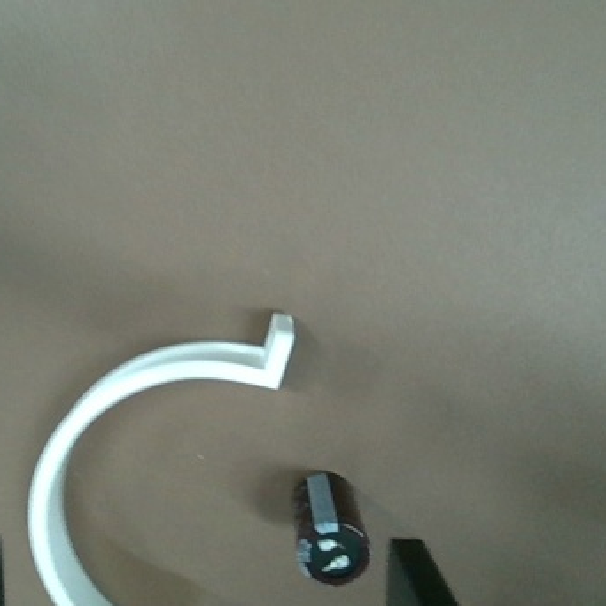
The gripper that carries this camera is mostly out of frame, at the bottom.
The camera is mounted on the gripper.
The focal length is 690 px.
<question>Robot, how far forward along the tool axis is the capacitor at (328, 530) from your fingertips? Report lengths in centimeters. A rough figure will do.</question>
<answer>10 cm ahead.</answer>
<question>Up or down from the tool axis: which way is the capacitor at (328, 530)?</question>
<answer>It's down in the gripper's frame.</answer>
